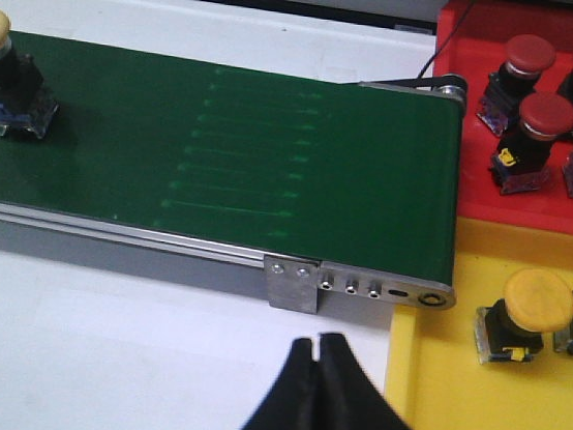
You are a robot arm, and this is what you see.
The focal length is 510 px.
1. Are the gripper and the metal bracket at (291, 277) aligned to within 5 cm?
No
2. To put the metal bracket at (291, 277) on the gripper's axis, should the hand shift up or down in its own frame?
Down
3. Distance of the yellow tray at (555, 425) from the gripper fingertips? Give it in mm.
~262 mm
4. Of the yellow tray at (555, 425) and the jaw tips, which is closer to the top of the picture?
The jaw tips
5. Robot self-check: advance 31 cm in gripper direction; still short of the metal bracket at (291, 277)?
No
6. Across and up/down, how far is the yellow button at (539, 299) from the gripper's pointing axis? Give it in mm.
117 mm to the right, 58 mm down
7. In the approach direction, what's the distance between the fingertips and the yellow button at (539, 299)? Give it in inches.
~5.9 in
